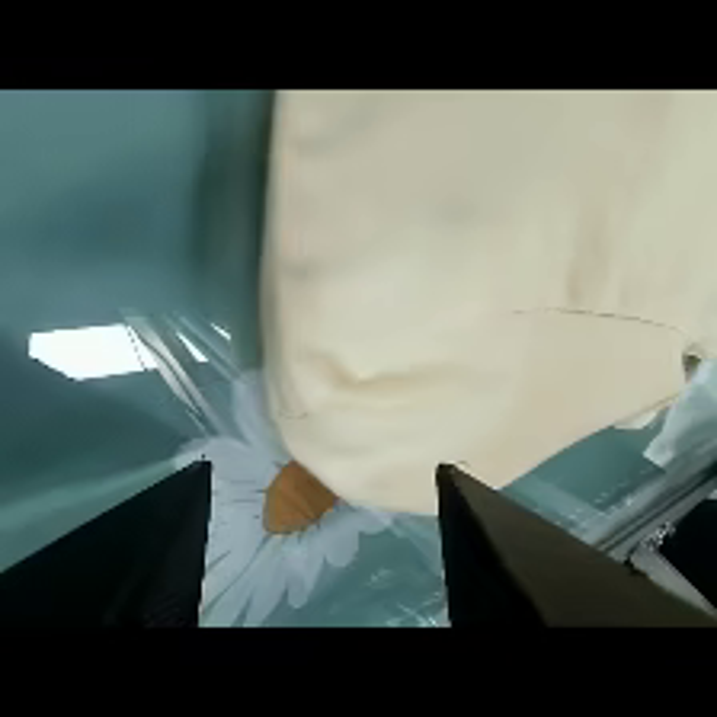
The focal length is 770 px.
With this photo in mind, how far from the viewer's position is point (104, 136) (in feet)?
0.389

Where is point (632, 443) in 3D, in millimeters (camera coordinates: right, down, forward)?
(177, 43, 455)

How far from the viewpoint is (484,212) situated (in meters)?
0.203

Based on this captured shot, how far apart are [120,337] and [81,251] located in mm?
21

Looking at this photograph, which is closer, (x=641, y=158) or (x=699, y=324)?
(x=641, y=158)

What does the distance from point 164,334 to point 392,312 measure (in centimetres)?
6.9

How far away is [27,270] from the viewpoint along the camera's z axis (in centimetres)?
12.2

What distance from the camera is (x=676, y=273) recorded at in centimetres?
33.5

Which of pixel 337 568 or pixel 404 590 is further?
pixel 404 590

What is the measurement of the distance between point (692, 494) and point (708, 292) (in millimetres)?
338

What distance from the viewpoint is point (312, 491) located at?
8.67 inches

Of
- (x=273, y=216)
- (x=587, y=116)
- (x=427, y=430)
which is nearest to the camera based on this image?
(x=273, y=216)

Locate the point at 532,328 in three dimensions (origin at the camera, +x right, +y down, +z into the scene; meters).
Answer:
(0.068, -0.015, 0.264)

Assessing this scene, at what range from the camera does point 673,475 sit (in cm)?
60.0

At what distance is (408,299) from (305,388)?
0.037m

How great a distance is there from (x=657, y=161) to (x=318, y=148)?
15.9 centimetres

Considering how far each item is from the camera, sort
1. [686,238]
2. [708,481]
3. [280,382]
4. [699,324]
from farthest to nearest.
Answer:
[708,481] > [699,324] > [686,238] > [280,382]

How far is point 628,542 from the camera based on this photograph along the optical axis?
1.933 ft

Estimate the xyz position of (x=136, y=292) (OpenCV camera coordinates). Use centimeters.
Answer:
(-3.6, -1.4, 13.9)

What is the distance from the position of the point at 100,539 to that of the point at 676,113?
0.780 feet

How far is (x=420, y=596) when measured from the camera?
0.340 m

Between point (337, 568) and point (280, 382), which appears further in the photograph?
point (337, 568)

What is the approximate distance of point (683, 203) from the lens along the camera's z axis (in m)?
0.295
